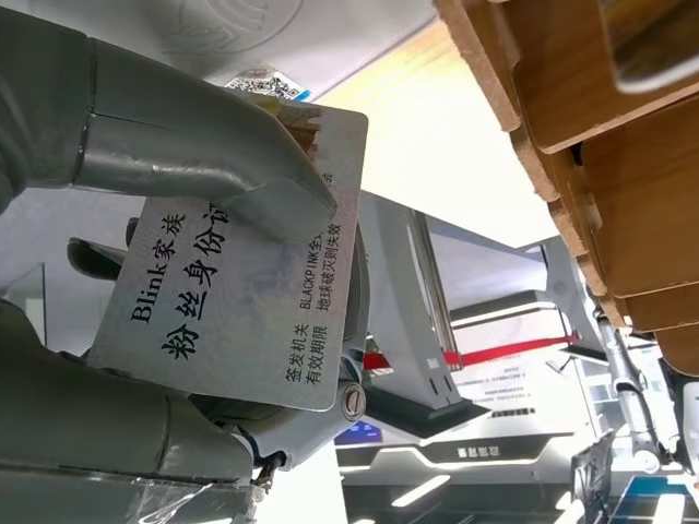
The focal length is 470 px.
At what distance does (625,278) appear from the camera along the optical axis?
0.503ft

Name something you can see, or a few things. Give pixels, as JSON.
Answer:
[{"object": "QR label", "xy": [260, 82]}, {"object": "silver ID card", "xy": [238, 295]}]

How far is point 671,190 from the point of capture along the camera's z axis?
0.495 ft

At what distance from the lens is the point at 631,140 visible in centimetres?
16.1

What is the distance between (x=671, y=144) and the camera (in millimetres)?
154

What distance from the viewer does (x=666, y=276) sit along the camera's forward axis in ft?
0.48
